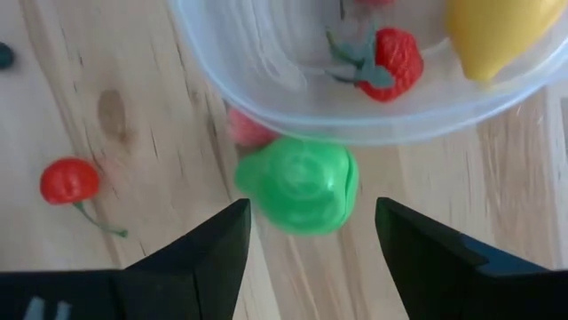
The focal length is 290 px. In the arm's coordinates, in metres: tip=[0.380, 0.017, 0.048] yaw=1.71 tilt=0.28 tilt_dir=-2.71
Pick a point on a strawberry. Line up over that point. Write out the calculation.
Strawberry: at (390, 59)
Spot straight below the gripper: (318, 205)
Error right in the image ≈ 0.030 m
Error up in the image ≈ 0.060 m
Image right, in the arm's axes = (cos(yaw), sin(yaw)) = (cos(1.71), sin(1.71)) = (-0.139, 0.990)
Image up, in the arm's axes = (-sin(yaw), cos(yaw)) = (-0.990, -0.139)
Move = error right × image right + error up × image up = 0.030 × (-0.139, 0.990) + 0.060 × (-0.990, -0.139) = (-0.064, 0.021) m
New position = tip + move = (0.380, 0.017) + (-0.064, 0.021) = (0.316, 0.038) m
Distance to move = √((-0.064)² + 0.021²) = 0.067 m
Lined up before moving (within 0.02 m)? 0.067 ≥ 0.02, so no
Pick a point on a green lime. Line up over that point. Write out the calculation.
Green lime: at (297, 181)
Spot straight below the gripper: (318, 205)
Error right in the image ≈ -0.009 m
Error up in the image ≈ 0.010 m
Image right, in the arm's axes = (cos(yaw), sin(yaw)) = (cos(1.71), sin(1.71)) = (-0.139, 0.990)
Image up, in the arm's axes = (-sin(yaw), cos(yaw)) = (-0.990, -0.139)
Move = error right × image right + error up × image up = -0.009 × (-0.139, 0.990) + 0.010 × (-0.990, -0.139) = (-0.009, -0.010) m
New position = tip + move = (0.380, 0.017) + (-0.009, -0.010) = (0.371, 0.007) m
Distance to move = √((-0.009)² + (-0.010)²) = 0.013 m
Lined up before moving (within 0.02 m)? 0.013 < 0.02, so yes
